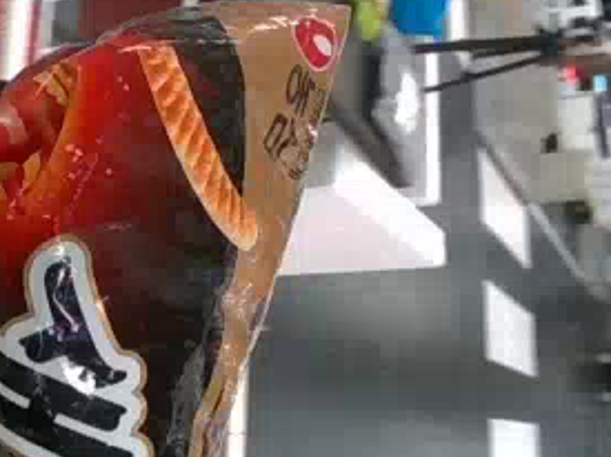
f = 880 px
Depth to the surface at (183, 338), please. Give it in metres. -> 0.146
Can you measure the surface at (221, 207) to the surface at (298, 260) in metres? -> 2.296
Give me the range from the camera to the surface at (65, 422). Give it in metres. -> 0.143
